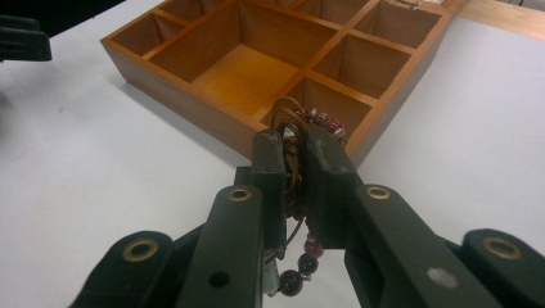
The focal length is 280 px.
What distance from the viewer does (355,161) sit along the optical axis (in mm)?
191

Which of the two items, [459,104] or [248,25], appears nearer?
[459,104]

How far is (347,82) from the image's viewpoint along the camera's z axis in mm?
266

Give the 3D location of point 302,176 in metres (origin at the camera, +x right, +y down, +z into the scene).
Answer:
(0.011, 0.008, 0.101)

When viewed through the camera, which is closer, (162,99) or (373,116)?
(373,116)

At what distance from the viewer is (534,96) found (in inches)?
9.63

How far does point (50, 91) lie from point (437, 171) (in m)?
0.40

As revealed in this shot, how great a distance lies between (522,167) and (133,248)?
0.26 meters

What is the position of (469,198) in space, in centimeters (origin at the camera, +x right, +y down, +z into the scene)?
(14.0, 3.2, 19.7)

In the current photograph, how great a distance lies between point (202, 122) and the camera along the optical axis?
0.24 m

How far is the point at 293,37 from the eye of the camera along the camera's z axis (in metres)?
0.27

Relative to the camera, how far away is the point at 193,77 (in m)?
0.29

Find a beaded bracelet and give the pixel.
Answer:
(296, 148)

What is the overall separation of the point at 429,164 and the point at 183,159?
19.9cm

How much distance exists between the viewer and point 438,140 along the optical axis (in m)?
0.23

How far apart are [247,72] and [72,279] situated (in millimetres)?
229

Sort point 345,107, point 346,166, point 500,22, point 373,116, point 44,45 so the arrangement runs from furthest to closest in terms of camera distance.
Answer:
point 500,22
point 44,45
point 345,107
point 373,116
point 346,166

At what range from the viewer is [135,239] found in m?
0.06
